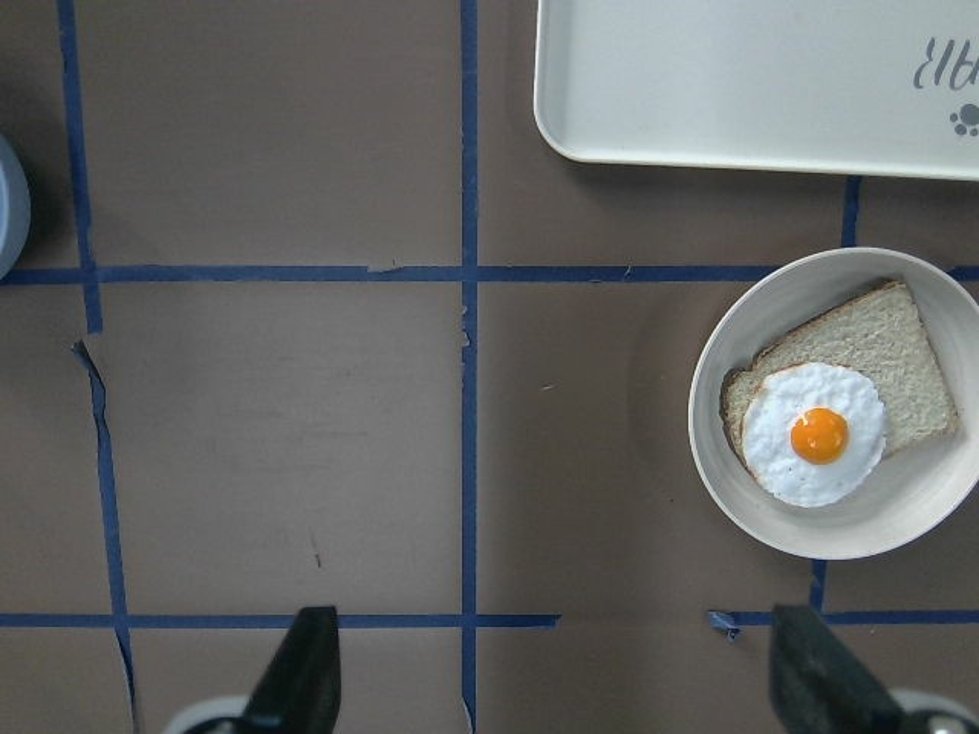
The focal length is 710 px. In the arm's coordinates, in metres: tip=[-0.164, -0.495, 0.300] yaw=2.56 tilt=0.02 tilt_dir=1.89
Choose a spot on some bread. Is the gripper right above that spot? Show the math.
Bread: at (875, 335)
Where the gripper would land: (508, 398)
Gap right in the image ≈ 0.230 m
Gap up in the image ≈ 0.038 m
Image right, in the arm's axes = (cos(yaw), sin(yaw)) = (cos(2.56), sin(2.56)) = (-0.836, 0.549)
Image up, in the arm's axes = (-sin(yaw), cos(yaw)) = (-0.549, -0.836)
Move = gap right × image right + gap up × image up = 0.230 × (-0.836, 0.549) + 0.038 × (-0.549, -0.836) = (-0.213, 0.095) m
Target = tip + move = (-0.164, -0.495) + (-0.213, 0.095) = (-0.377, -0.400) m
Distance to move = √((-0.213)² + 0.095²) = 0.233 m
Lined up (within 0.02 m)? 0.233 ≥ 0.02, so no
